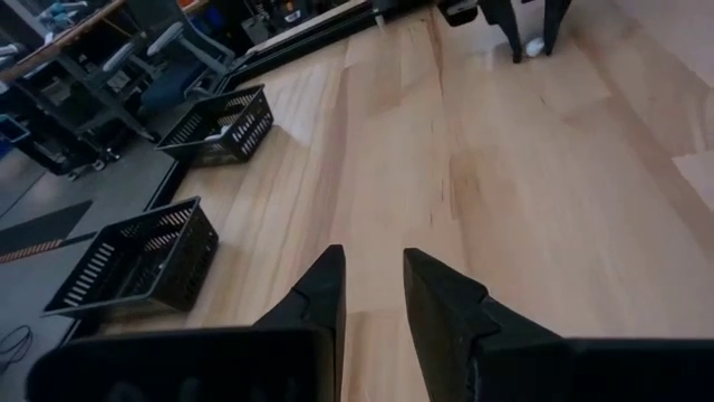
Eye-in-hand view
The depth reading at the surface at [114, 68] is 234.8 cm.
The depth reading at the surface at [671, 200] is 21.5 cm.
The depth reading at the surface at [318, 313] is 6.6 cm.
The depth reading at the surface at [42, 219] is 326.2 cm.
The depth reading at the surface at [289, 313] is 6.5 cm.
